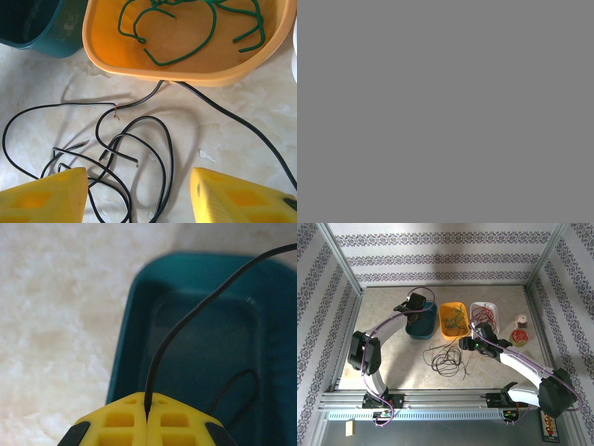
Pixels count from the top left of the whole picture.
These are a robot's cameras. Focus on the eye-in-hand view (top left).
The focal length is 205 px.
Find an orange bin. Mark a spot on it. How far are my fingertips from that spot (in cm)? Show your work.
Where the fingertips would meet: at (138, 177), depth ≈ 9.3 cm
Orange bin: at (96, 41), depth ≈ 19.3 cm
Forward = object depth − fingertip depth = 19.3 − 9.3 = 10.0 cm
Right of the fingertips ≈ -4.0 cm
Down from the fingertips ≈ -9.1 cm
Distance = √(forward² + right² + down²) = √(10.0² + (-4.0)² + (-9.1)²) = 14.1 cm
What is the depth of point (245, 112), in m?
0.178
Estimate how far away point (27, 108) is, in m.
0.302
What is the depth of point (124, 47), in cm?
23.1
